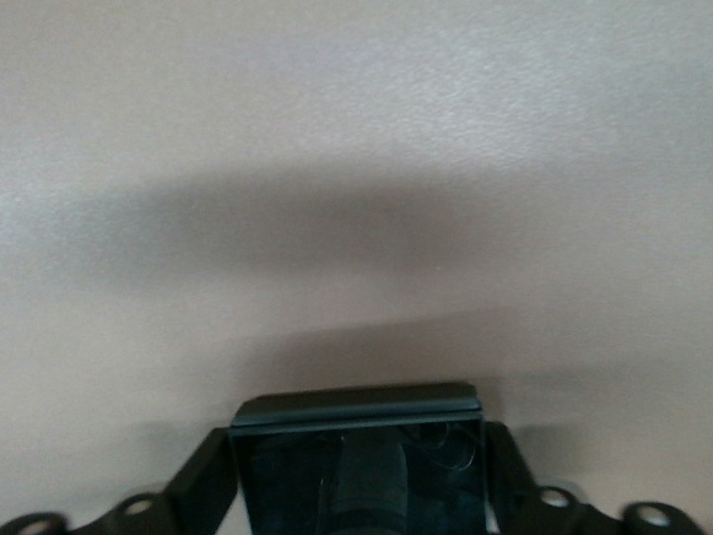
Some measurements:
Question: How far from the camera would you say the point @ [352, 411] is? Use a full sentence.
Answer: In camera coordinates, the point @ [352, 411] has a depth of 131 mm.

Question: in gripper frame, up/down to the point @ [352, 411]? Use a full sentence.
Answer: Measured in the wrist cam image, the point @ [352, 411]'s vertical distance from the end effector's aim line is 24 mm up.

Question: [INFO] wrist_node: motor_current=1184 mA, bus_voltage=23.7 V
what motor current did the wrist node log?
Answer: The wrist node logged a motor current of 1184 mA.

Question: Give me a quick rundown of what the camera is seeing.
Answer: Most of the view is a plain, pale greyish-beige surface with a slight sheen and some soft shadows. Along the bottom edge is black hardware, likely the gripper, with a glossy dark panel in the middle and jointed arms on both sides. Nothing else is lying on the surface.

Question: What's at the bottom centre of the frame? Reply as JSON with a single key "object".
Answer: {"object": "black boxy part with a dark glossy panel, probably part of the gripper"}

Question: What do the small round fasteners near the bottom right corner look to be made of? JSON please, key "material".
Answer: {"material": "metal"}

